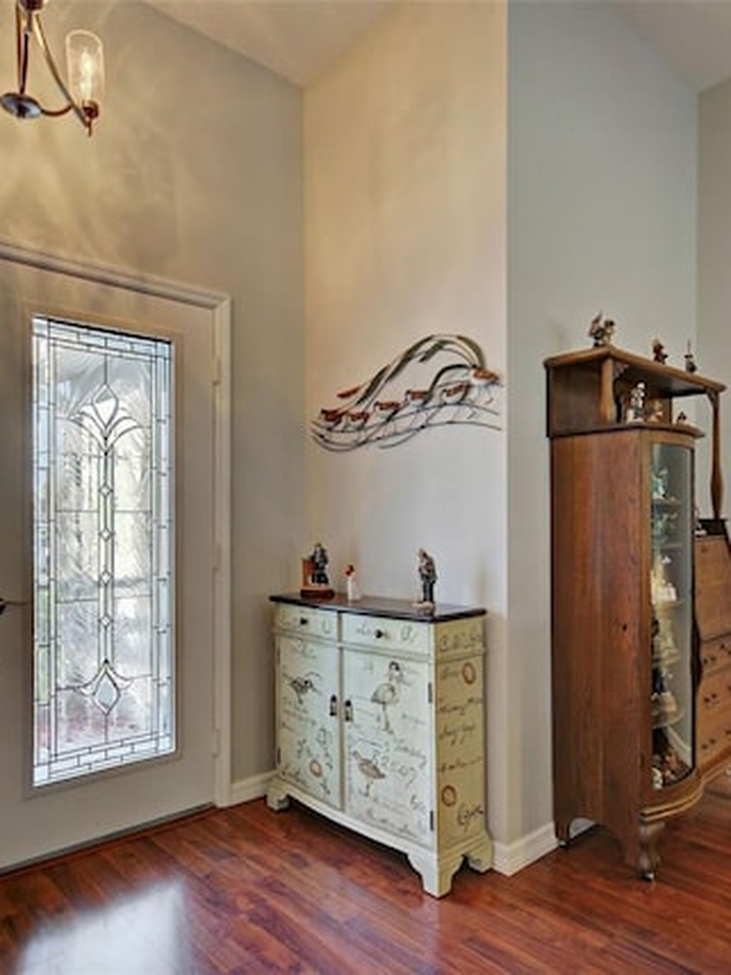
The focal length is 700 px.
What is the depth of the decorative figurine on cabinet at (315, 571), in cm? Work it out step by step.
Edges: (318, 542), (318, 600)
Actual span ≈ 25.0 cm
Span in the image = 600 - 542 = 58 px
Depth = focal length * actual span / span in the image = 700 * 25.0 / 58 = 301.7 cm
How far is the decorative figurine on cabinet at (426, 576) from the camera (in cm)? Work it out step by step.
Edges: (424, 549), (429, 611)
Actual span ≈ 23.6 cm
Span in the image = sqrt((429 - 424)^2 + (611 - 549)^2) = 62 px
Depth = focal length * actual span / span in the image = 700 * 23.6 / 62 = 266.5 cm
